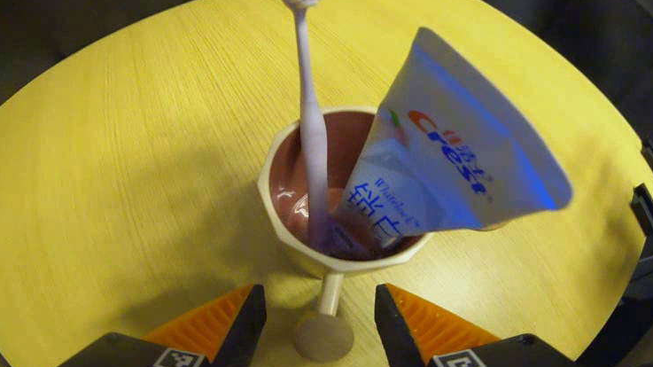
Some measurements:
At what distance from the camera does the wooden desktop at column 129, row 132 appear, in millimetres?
226 millimetres.
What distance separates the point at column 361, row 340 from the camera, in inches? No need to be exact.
7 inches.
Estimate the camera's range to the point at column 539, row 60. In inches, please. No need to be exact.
14 inches.
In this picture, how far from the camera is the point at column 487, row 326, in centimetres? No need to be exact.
18 centimetres.
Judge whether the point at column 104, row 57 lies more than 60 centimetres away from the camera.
No.
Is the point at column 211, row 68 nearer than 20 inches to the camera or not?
Yes.
